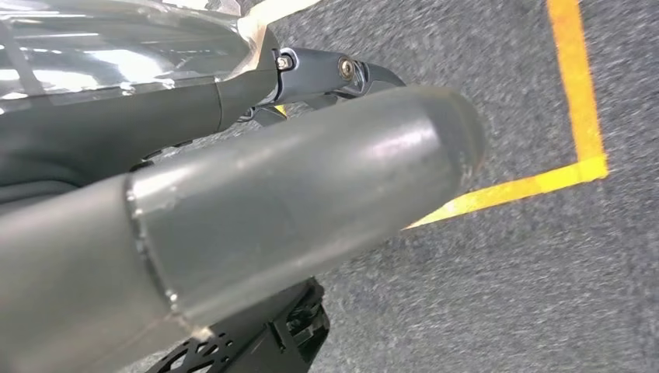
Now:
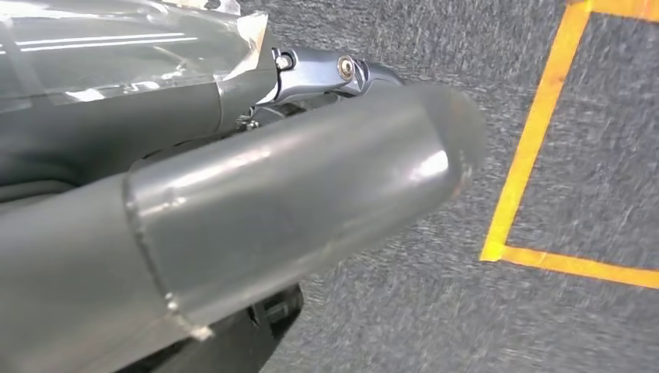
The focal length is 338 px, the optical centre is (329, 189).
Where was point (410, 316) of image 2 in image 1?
[470, 352]
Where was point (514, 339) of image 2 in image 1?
out of view
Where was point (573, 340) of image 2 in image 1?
out of view
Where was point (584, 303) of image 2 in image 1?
out of view
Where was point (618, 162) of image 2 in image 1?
out of view
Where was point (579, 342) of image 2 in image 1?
out of view
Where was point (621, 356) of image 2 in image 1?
out of view
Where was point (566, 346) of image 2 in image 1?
out of view
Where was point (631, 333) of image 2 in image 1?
out of view
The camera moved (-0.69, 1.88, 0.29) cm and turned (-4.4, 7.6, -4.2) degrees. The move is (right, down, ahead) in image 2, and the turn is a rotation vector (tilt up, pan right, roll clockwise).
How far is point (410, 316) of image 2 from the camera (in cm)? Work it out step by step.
Same point in image 1: (470, 352)
Lens distortion: small
Corrected for the turn = (470, 352) rotated by (4.4, -7.6, 4.2) degrees = (406, 323)
Shift in y = 323 − 316 = 7 px, too small to triangulate
Depth by eye ≈ 76.4 cm
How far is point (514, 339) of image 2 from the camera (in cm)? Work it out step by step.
Same point in image 1: out of view, so can't triangulate
Depth by eye ≈ 79.9 cm
